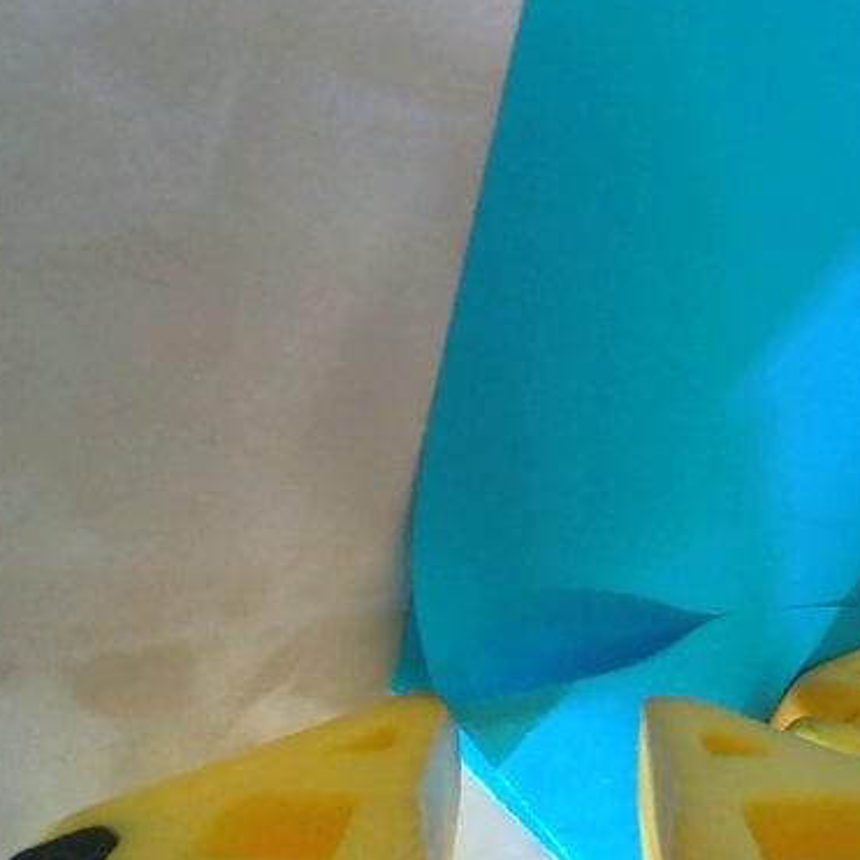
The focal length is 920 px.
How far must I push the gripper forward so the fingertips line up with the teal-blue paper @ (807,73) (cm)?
3.3 cm.
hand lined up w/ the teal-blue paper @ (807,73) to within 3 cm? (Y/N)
N.
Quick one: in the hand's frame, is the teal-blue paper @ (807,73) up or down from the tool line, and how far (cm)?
Up by 6.1 cm.
